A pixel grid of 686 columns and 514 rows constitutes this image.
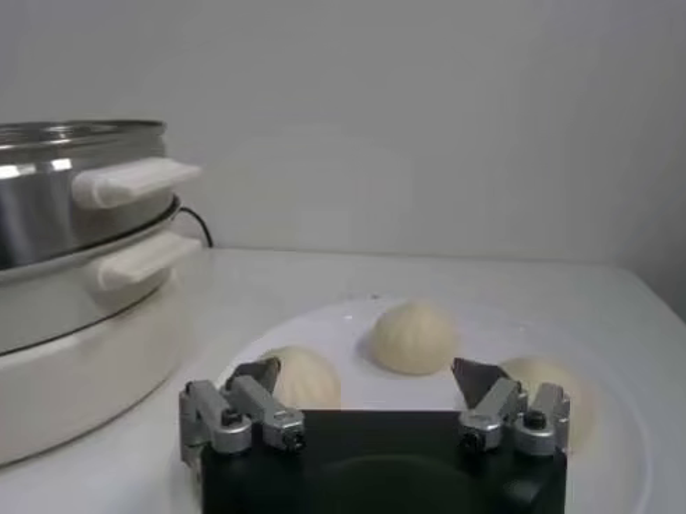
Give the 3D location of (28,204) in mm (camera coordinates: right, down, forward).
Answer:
(-184, -31, 268)

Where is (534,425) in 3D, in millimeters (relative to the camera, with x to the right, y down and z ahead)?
(62, 55, 148)

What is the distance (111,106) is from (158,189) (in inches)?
20.02

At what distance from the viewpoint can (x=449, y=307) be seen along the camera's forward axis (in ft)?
1.74

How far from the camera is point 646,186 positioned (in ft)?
1.89

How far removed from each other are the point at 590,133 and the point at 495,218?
15.6cm

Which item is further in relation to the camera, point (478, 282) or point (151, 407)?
point (478, 282)

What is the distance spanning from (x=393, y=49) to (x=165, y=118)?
355 millimetres

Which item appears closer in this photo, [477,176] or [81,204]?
[81,204]

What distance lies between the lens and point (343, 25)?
0.59 m

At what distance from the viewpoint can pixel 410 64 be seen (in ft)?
1.93

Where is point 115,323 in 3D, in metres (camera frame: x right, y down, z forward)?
(-0.165, 0.048, 0.330)

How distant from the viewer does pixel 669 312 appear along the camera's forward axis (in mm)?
525

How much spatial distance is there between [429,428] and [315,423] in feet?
0.13

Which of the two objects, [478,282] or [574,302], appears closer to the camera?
[574,302]

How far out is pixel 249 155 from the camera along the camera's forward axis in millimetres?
683

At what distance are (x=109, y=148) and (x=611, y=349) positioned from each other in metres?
0.48

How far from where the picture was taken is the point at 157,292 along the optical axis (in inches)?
14.81

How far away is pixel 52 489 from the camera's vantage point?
306mm

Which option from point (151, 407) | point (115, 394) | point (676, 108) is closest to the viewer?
point (115, 394)

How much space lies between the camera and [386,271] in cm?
64.9

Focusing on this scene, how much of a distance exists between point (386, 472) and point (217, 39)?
65.3cm

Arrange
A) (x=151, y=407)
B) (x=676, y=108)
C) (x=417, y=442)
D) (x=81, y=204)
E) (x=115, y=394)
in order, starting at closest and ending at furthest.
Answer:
(x=417, y=442), (x=81, y=204), (x=115, y=394), (x=151, y=407), (x=676, y=108)
